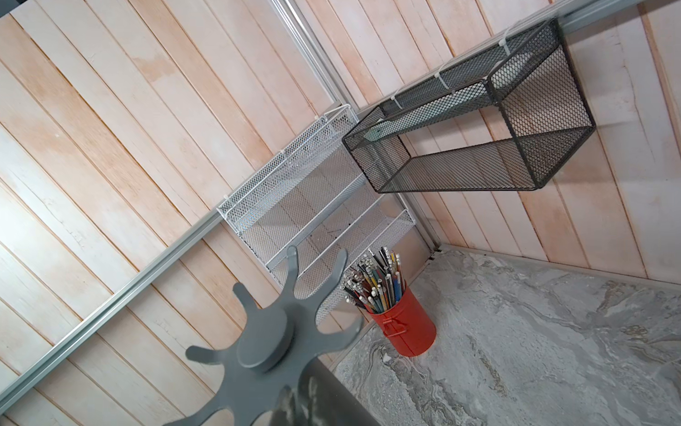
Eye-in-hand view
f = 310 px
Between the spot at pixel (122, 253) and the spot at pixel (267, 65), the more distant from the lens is the spot at pixel (267, 65).
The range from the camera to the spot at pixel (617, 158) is 18 in.
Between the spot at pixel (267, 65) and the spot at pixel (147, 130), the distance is 11 in.
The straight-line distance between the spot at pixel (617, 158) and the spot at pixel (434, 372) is 16 in.
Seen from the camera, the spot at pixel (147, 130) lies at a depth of 23 in.
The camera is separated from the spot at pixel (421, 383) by 22 in.
